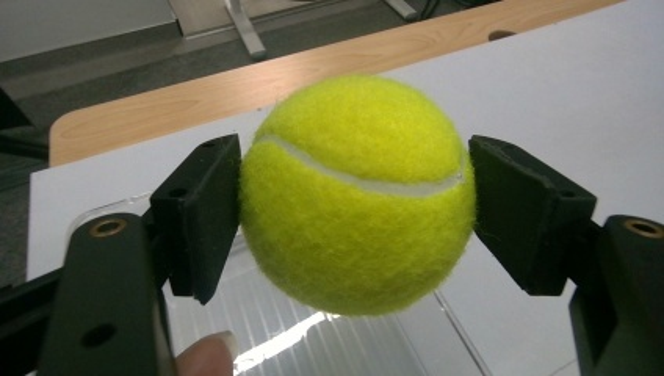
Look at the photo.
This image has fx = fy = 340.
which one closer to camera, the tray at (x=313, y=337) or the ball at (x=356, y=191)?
ball
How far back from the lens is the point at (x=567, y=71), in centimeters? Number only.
38.5
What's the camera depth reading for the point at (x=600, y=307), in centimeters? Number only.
6.6
